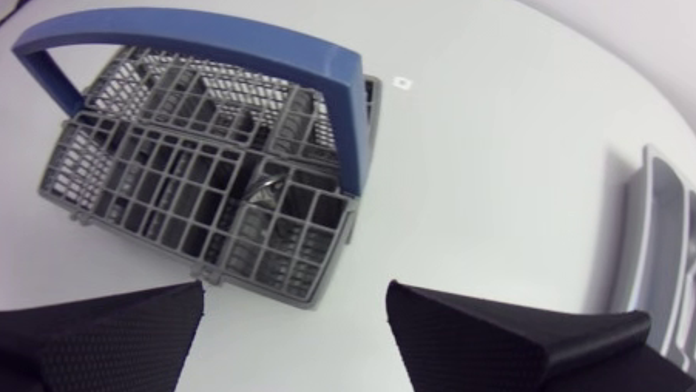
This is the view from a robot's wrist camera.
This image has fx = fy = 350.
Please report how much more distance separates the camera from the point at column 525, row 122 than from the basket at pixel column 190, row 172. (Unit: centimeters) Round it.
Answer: 17 centimeters
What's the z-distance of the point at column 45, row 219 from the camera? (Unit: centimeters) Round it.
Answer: 29 centimeters
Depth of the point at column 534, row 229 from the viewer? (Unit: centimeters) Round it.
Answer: 31 centimeters
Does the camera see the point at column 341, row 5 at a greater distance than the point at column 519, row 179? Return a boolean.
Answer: True
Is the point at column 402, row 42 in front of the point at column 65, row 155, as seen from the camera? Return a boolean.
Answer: False
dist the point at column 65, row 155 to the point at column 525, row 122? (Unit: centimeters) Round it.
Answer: 44 centimeters
